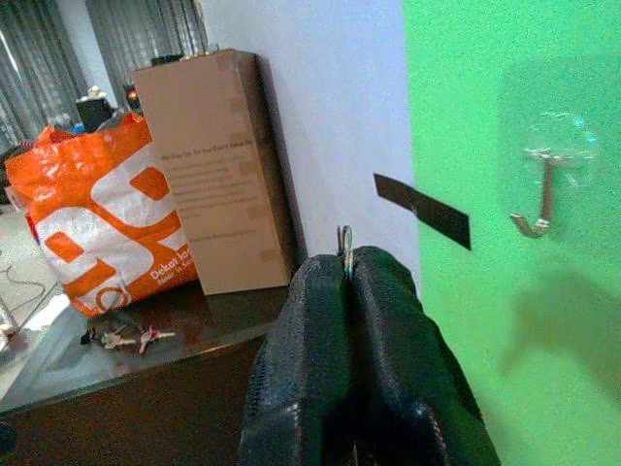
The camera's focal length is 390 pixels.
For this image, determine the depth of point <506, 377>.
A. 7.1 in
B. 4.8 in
A.
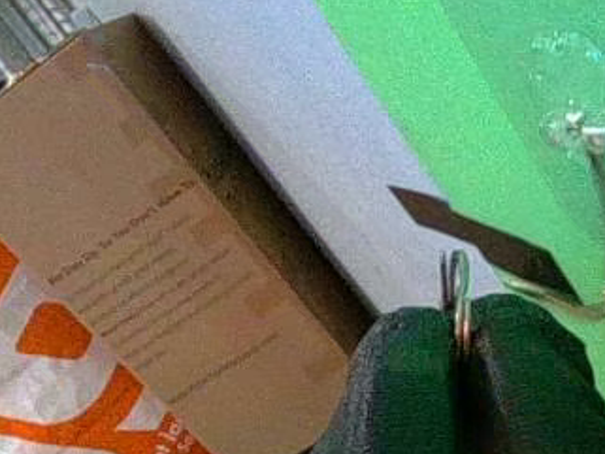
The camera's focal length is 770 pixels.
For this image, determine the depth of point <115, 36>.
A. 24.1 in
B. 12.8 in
A.
